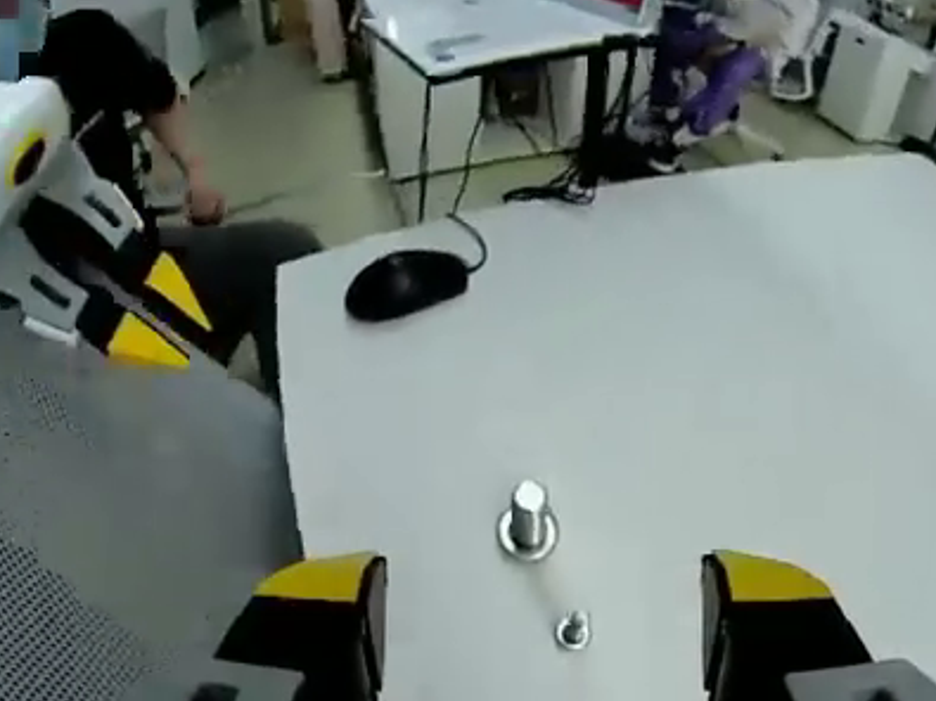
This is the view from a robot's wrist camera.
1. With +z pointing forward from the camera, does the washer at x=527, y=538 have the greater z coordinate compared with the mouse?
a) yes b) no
b
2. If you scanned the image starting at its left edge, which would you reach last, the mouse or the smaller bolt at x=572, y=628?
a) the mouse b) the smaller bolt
b
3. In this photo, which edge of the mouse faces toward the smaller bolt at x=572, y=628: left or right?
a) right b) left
a
